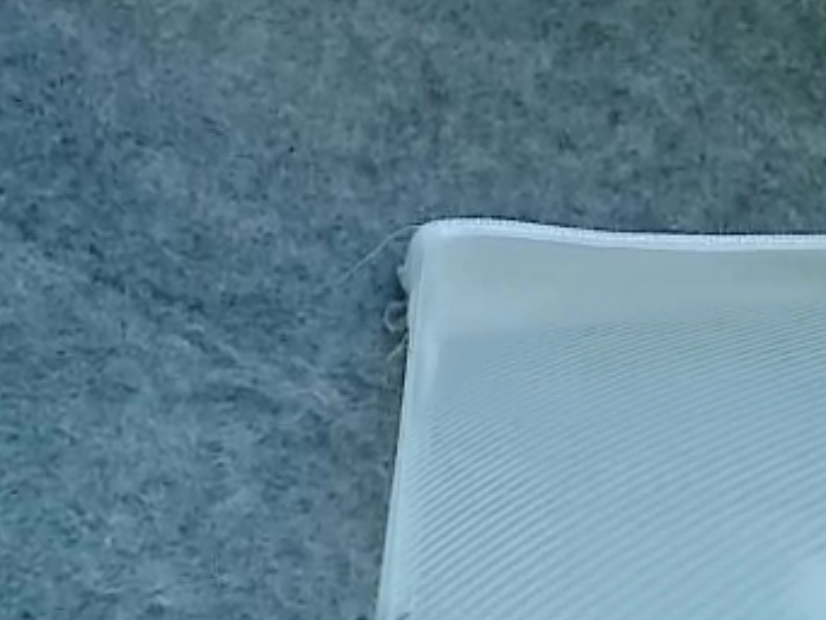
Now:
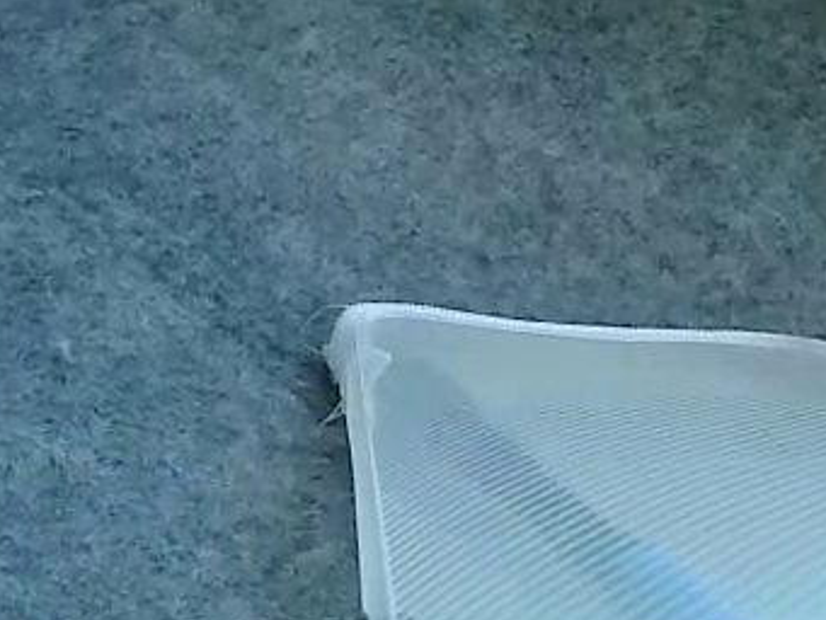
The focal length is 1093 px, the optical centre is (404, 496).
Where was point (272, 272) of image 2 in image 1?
[146, 213]
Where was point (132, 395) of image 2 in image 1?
[17, 365]
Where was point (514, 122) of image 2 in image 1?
[385, 11]
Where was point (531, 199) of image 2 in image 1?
[413, 94]
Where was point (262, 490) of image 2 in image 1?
[167, 446]
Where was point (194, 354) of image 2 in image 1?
[77, 313]
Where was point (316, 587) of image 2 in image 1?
[235, 538]
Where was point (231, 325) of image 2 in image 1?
[111, 276]
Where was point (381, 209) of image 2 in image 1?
[254, 128]
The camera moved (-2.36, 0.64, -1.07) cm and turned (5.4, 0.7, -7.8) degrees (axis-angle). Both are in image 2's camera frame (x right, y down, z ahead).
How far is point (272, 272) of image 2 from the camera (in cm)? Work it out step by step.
In image 1: (146, 213)
Lens distortion: small
Without the rotation = (146, 213) rotated by (-5.4, -0.7, 7.8) degrees = (171, 287)
Parallax in x = 171 − 272 = -101 px
Pixels from centre = 171 − 404 = -233 px
Depth = (focal length × move right − pixels from centre × move ahead) ÷ parallax = (1093 × (-2.36) − (-233) × (-1.07)) ÷ (-101) = (-2579.48 − 249.31) ÷ (-101) = -2828.79 ÷ (-101) = 28.0 cm
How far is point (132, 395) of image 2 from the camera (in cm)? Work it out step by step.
In image 1: (17, 365)
Lens distortion: small
Without the rotation = (17, 365) rotated by (-5.4, -0.7, 7.8) degrees = (20, 416)
Parallax in x = 20 − 132 = -112 px
Pixels from centre = 20 − 404 = -384 px
Depth = (focal length × move right − pixels from centre × move ahead) ÷ parallax = (1093 × (-2.36) − (-384) × (-1.07)) ÷ (-112) = (-2579.48 − 410.88) ÷ (-112) = -2990.36 ÷ (-112) = 26.7 cm
